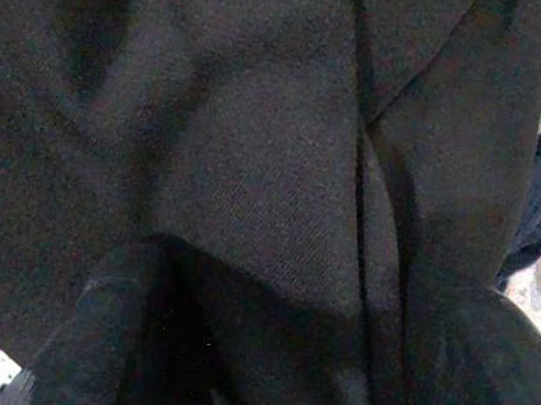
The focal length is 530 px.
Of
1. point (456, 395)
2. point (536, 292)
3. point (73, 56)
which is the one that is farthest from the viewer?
point (536, 292)

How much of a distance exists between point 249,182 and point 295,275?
0.061ft

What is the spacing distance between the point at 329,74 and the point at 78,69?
4.2 cm

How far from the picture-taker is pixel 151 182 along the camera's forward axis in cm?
9.5

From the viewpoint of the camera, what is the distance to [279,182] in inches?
3.64

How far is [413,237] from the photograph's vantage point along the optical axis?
10.5 cm

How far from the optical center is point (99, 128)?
0.091m

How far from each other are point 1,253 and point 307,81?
2.42 inches

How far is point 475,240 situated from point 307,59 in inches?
2.17

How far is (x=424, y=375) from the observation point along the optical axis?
0.266ft

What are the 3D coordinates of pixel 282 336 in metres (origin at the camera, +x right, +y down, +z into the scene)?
(0.002, 0.025, 0.095)

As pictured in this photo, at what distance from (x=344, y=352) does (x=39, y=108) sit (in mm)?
69

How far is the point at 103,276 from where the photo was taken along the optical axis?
0.261ft

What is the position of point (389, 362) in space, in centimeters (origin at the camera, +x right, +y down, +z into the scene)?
(2.2, 3.0, 9.5)

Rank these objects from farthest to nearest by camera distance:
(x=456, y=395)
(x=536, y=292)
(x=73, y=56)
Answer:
(x=536, y=292), (x=73, y=56), (x=456, y=395)

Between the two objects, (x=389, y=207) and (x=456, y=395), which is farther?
(x=389, y=207)

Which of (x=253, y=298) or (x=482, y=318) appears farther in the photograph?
(x=253, y=298)

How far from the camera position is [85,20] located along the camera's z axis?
8.8 centimetres

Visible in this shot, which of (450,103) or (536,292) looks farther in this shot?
(536,292)

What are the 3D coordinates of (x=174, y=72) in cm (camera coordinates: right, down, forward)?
(-1.7, -2.2, 9.0)

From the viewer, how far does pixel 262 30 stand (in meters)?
0.087

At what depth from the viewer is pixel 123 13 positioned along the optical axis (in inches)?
3.54

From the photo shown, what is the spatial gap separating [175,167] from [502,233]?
73mm
